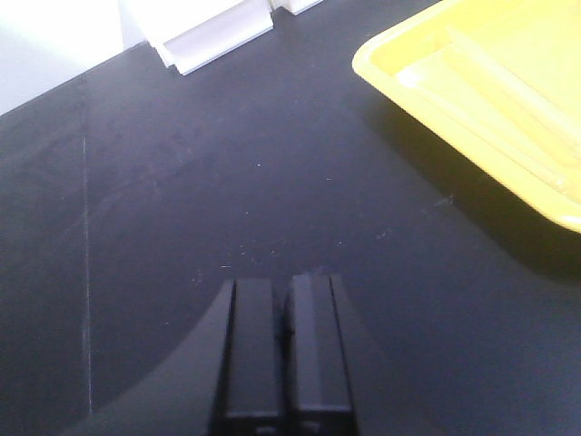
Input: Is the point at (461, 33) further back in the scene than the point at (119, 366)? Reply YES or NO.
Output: YES
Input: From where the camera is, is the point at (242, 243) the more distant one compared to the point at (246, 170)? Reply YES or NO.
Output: NO
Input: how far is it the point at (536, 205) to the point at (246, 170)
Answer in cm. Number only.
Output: 21.6
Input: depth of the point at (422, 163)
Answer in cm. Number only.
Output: 30.1
